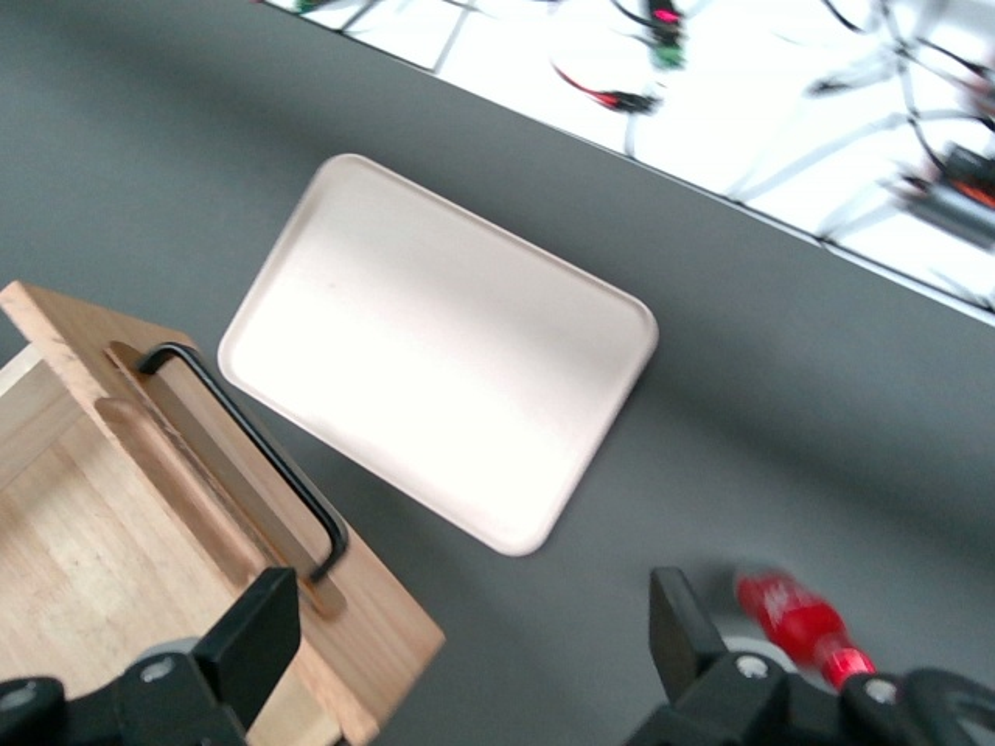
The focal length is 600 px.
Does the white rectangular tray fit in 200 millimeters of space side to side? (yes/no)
No.
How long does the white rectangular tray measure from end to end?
388 millimeters.
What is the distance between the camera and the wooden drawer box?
396 millimeters.
